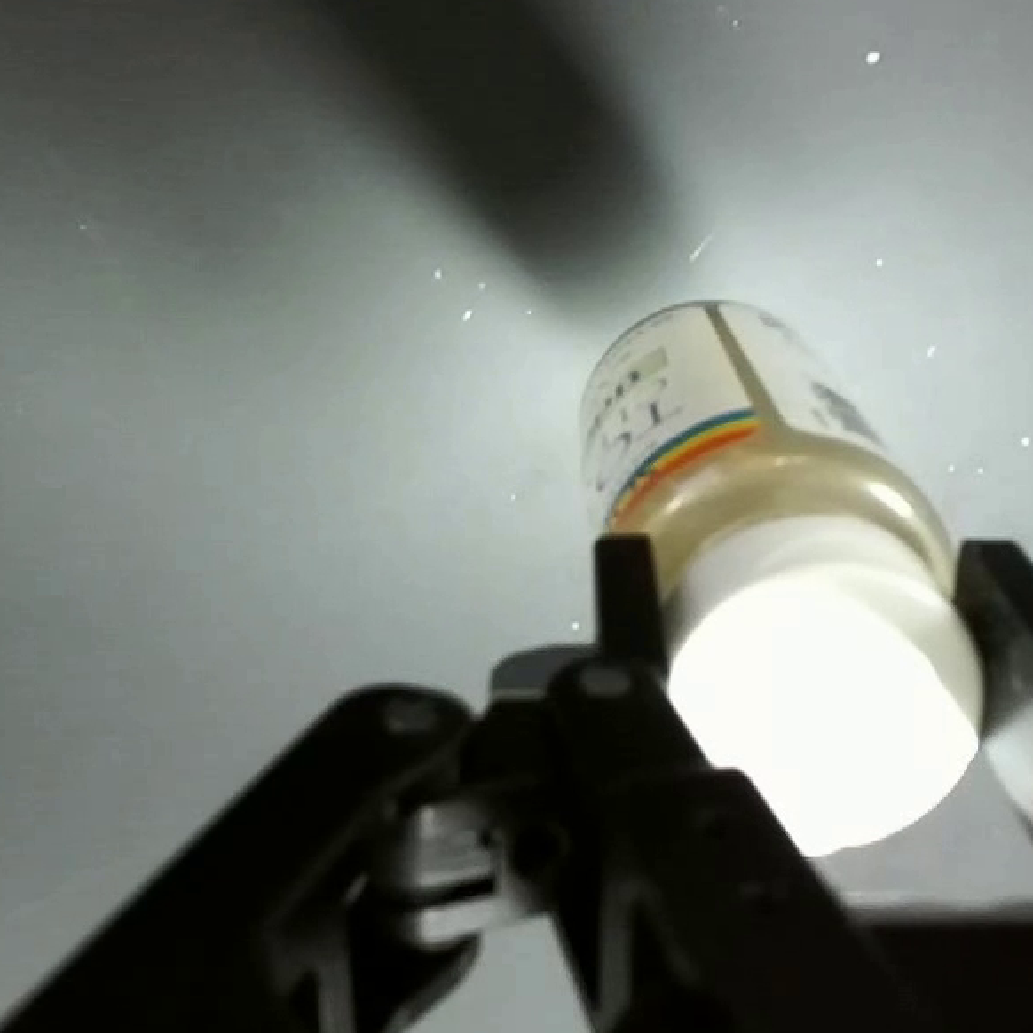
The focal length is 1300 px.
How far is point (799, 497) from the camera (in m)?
0.165
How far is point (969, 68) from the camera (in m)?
0.333
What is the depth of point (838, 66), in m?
0.330
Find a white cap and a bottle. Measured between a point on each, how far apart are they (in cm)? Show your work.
White cap: at (822, 650), depth ≈ 15.1 cm
Bottle: at (735, 458), depth ≈ 16.9 cm
Offset across the image ≈ 2.4 cm
Depth offset = 16.9 − 15.1 = 1.8 cm
Distance = √(offset across the image² + depth offset²) = √(2.4² + 1.8²) = 3.0 cm
